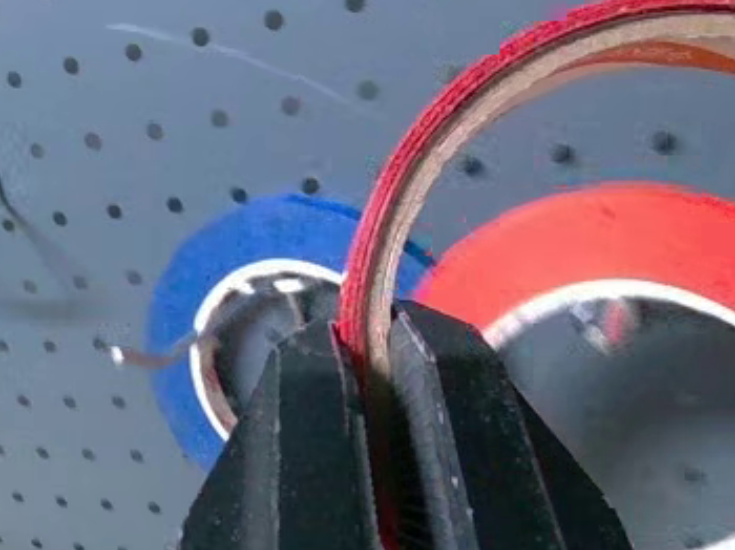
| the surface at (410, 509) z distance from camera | 7.5 cm |
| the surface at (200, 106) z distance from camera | 24.4 cm |
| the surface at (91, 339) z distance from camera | 29.2 cm |
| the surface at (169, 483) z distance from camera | 30.9 cm |
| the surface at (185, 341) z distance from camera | 26.9 cm |
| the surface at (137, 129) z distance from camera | 25.3 cm |
